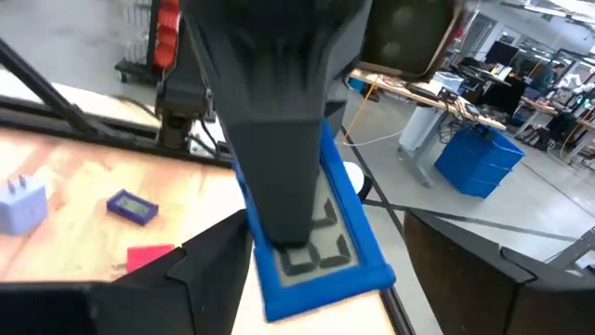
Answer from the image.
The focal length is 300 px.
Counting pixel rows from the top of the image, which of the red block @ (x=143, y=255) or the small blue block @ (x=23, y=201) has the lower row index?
the small blue block
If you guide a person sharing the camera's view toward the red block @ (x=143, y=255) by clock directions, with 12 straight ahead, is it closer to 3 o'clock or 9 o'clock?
9 o'clock
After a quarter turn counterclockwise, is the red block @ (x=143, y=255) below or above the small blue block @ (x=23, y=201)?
above
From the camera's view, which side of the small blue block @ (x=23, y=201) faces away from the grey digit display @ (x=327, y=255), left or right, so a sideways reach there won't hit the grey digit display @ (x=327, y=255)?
left
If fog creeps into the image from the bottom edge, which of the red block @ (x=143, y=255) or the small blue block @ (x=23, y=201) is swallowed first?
the red block
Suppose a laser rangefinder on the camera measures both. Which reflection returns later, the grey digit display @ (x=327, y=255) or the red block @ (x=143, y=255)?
the red block
